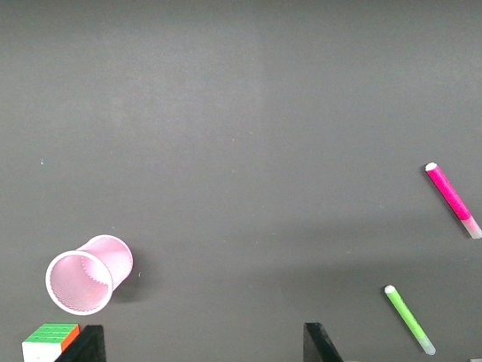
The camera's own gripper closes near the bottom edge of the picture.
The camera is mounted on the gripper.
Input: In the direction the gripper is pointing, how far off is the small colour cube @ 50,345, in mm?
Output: 331 millimetres
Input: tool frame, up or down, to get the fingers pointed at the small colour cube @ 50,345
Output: down
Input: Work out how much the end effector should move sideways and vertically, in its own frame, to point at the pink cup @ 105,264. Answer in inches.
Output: left 5.9 inches, down 1.1 inches
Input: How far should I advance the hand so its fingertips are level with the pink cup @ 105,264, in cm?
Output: 29.0 centimetres
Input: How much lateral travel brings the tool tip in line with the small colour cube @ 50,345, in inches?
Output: left 10.0 inches
